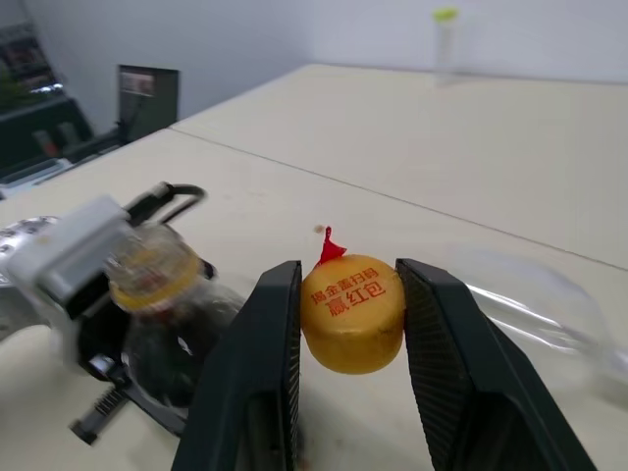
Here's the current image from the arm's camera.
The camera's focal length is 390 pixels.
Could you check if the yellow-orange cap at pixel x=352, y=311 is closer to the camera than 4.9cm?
No

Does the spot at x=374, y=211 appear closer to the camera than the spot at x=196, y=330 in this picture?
No

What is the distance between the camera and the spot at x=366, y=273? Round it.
9cm

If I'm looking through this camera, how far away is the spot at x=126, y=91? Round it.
110cm

